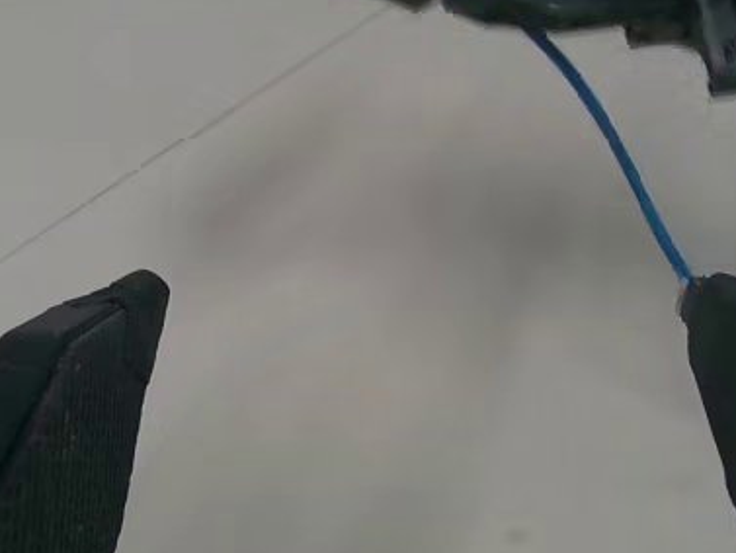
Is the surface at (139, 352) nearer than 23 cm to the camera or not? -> Yes.
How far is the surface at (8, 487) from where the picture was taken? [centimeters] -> I'd say 6.2 cm.
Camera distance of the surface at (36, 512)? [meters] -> Close to 0.066 m.
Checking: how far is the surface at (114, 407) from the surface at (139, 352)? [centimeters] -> Roughly 1.0 cm.
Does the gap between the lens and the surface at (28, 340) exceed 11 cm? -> No.
